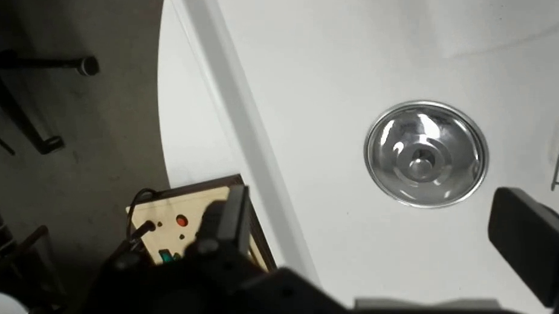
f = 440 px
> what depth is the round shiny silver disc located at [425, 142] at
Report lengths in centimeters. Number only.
34.2
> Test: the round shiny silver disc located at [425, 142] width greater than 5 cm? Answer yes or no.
yes
